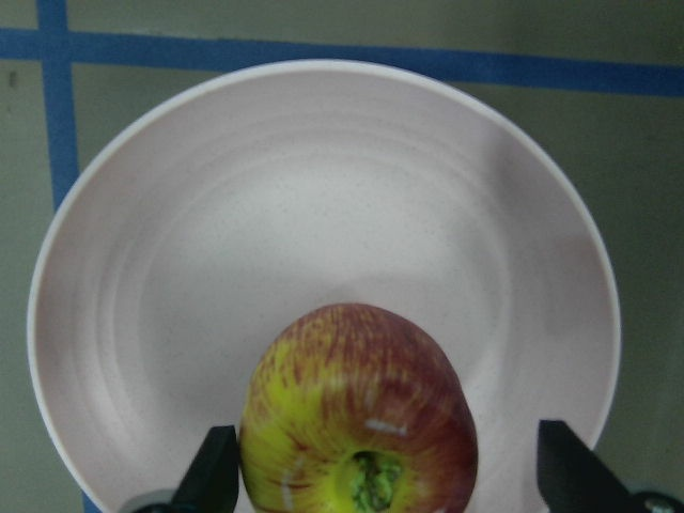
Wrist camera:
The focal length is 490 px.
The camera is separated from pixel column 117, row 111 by 0.170 meters.
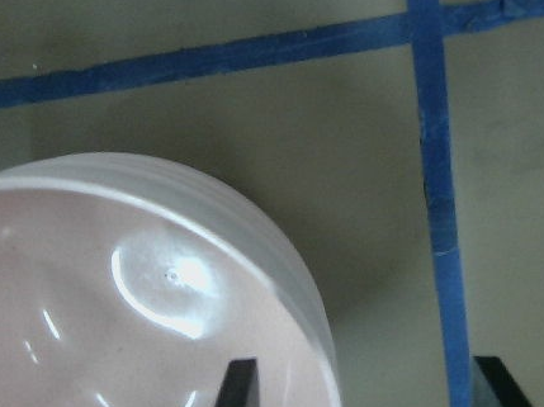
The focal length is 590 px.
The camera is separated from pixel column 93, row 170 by 0.164 meters.
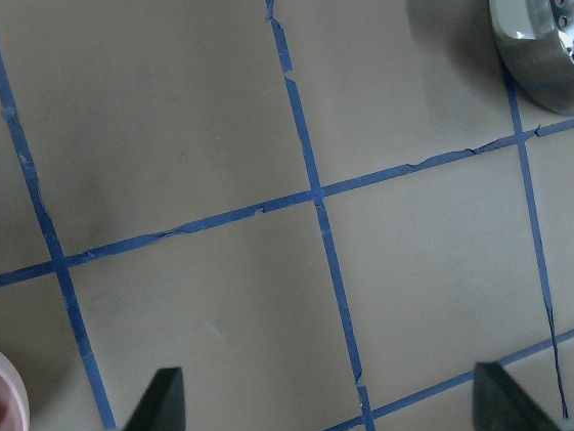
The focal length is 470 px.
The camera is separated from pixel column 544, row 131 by 0.509 meters.
